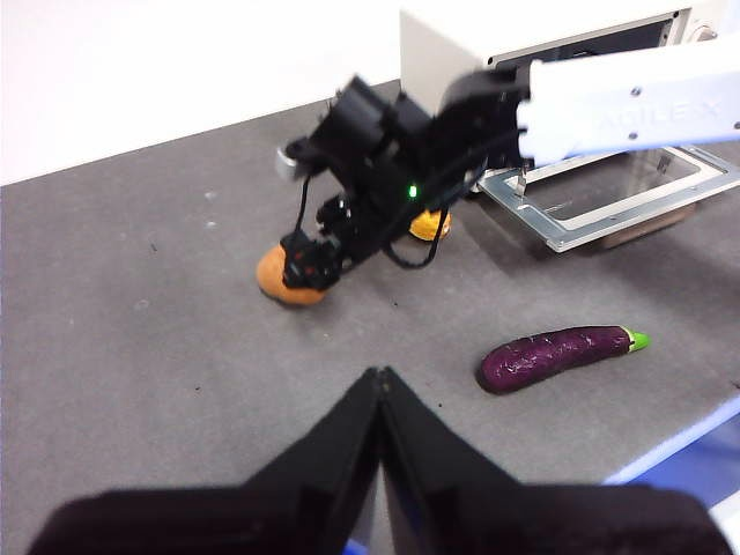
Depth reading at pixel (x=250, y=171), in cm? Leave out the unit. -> 78.4
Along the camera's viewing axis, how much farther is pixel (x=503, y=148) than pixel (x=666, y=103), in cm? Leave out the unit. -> 5.0
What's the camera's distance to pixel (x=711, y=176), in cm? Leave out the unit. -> 63.2
